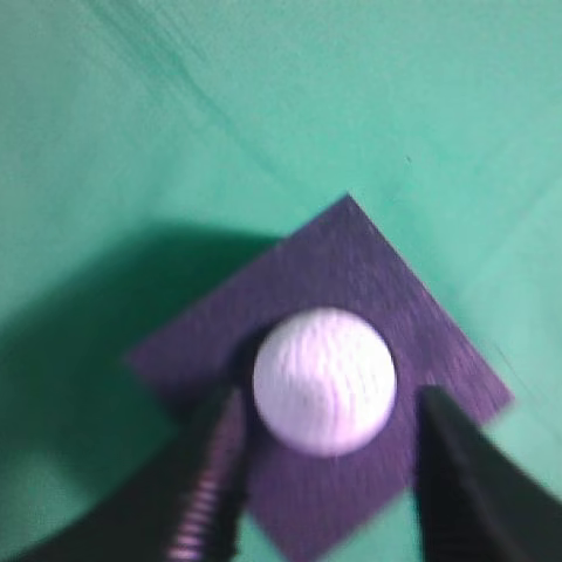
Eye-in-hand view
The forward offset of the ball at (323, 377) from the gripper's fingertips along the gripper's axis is 1.8 centimetres.
